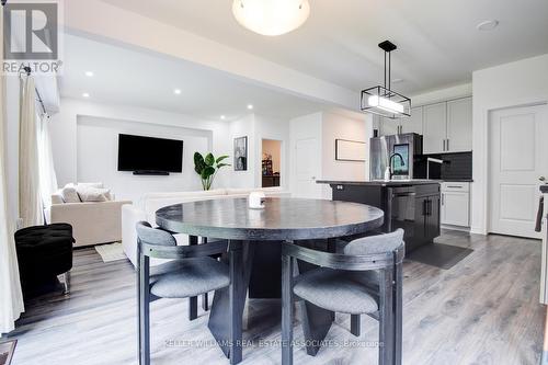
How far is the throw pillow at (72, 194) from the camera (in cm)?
355.5
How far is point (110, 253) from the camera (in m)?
3.305
